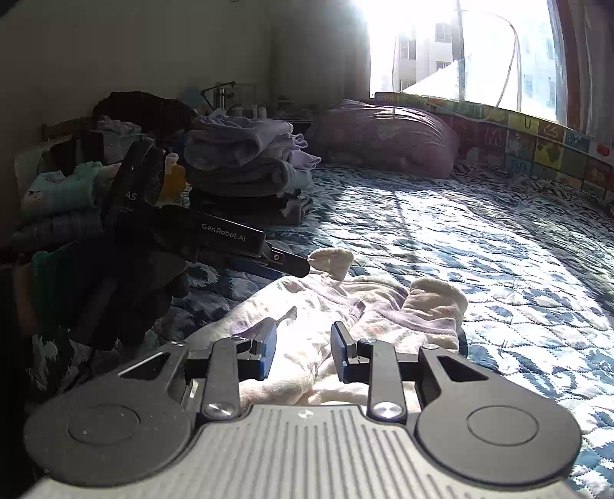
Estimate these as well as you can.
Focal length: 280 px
60 centimetres — is the spot at pixel (428, 285) closer than that to the camera?
yes
distance camera the spot at pixel (480, 55)
Answer in cm.
Looks like 105.3 centimetres.
Quick check: how far is the spot at pixel (352, 149) from the spot at pixel (200, 101) in cm?
My estimate is 106.5 centimetres.
